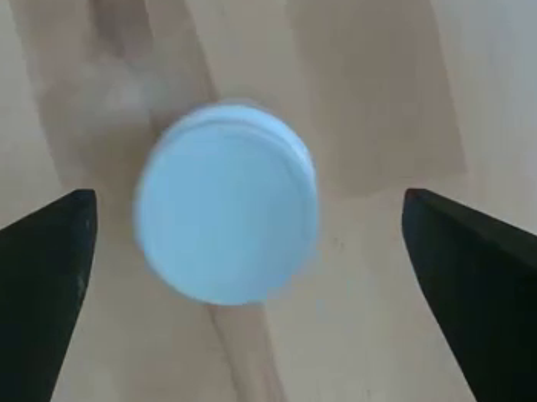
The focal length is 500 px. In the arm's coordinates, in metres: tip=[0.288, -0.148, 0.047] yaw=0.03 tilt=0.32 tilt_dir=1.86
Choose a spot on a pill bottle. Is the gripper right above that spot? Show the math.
Pill bottle: at (226, 206)
Going straight down, the gripper lands at: (264, 219)
Gap right in the picture ≈ -0.008 m
Gap up in the picture ≈ 0.005 m
Picture right, in the arm's axes = (cos(yaw), sin(yaw)) = (cos(0.03), sin(0.03)) = (1.000, 0.030)
Picture up, in the arm's axes = (-sin(yaw), cos(yaw)) = (-0.030, 1.000)
Move = gap right · picture right + gap up · picture up = -0.008 · (1.000, 0.030) + 0.005 · (-0.030, 1.000) = (-0.008, 0.005) m
Goal = tip + move = (0.288, -0.148) + (-0.008, 0.005) = (0.280, -0.143) m
Distance to move = √((-0.008)² + 0.005²) = 0.009 m
Lined up (within 0.02 m)? 0.009 < 0.02, so yes
